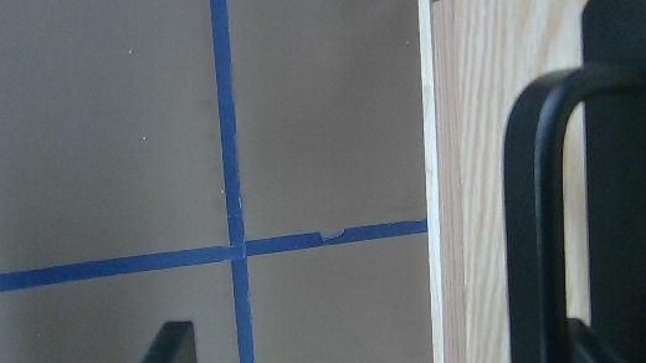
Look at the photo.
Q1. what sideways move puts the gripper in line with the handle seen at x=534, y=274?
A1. 36 mm to the right

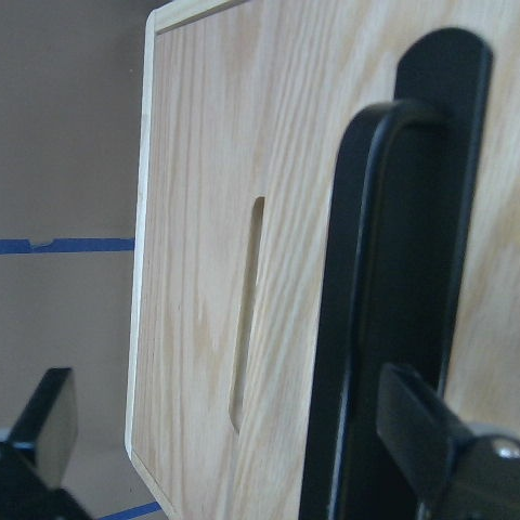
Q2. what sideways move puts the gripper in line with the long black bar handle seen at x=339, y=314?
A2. 33 mm to the right

